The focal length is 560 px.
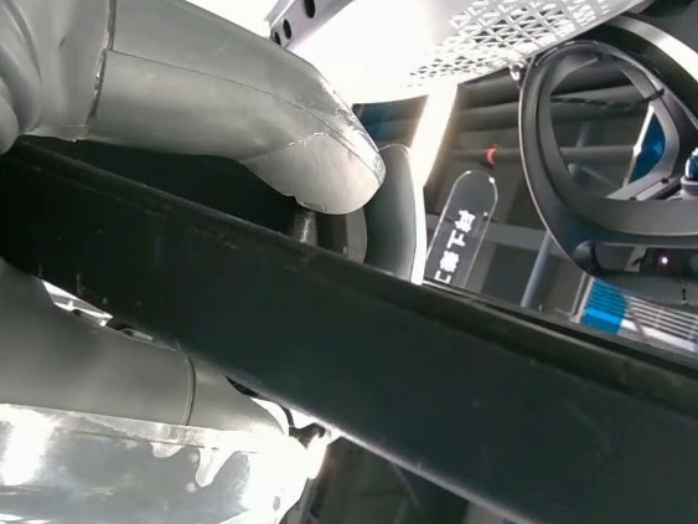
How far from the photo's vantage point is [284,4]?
0.24 meters

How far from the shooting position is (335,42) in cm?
24.1

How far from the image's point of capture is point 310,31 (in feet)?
0.78

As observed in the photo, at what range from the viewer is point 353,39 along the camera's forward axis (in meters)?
0.24

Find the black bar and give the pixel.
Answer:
(458, 380)
